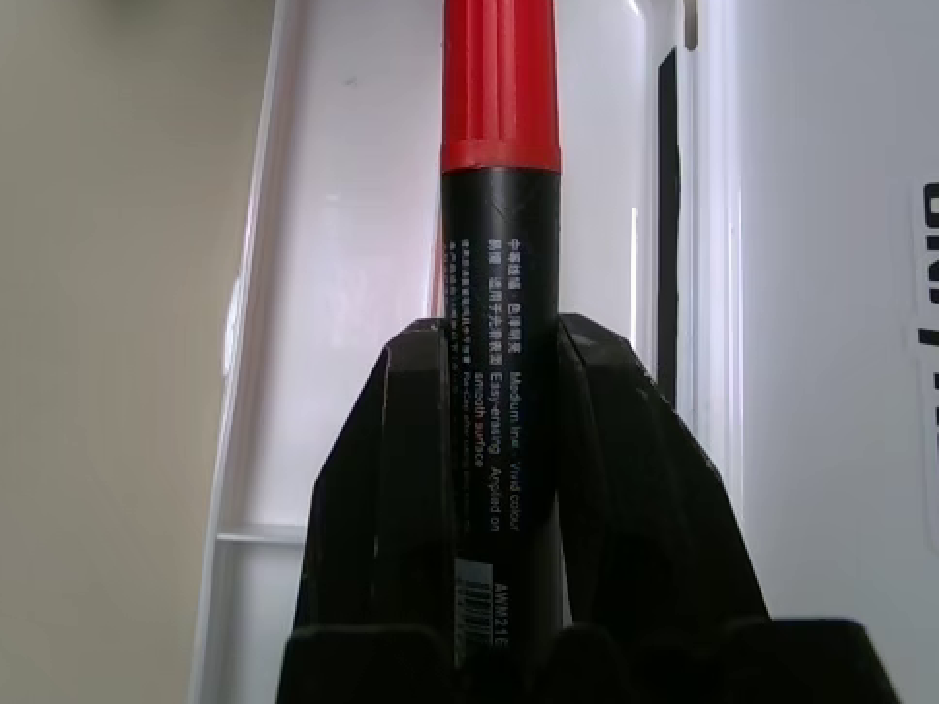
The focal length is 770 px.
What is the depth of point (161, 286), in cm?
15.3
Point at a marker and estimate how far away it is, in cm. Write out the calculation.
Position in the image: (501, 127)
Edges: (445, 308), (555, 308)
Span in pixels = 555 − 445 = 110 px
Actual span ≈ 1.6 cm
Depth = focal length × actual span ÷ span in pixels = 770 × 1.6 ÷ 110 = 11.2 cm
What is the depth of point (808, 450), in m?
0.13
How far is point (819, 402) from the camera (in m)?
0.13
